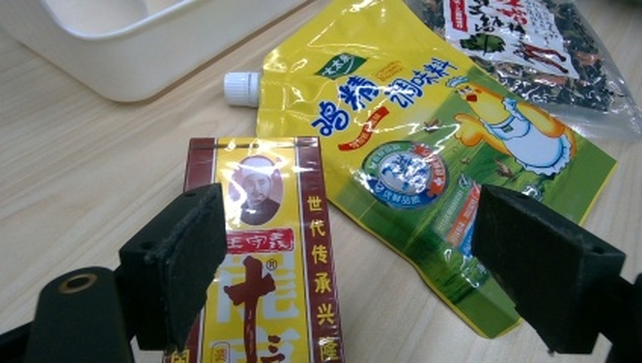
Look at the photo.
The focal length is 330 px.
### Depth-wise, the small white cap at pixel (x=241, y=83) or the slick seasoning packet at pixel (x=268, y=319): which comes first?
slick seasoning packet

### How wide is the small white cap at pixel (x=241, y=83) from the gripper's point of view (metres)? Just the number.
0.021

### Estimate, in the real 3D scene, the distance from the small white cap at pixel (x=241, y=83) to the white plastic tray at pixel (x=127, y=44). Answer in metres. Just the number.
0.060

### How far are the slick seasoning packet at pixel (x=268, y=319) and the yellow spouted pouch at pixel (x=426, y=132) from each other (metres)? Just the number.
0.124

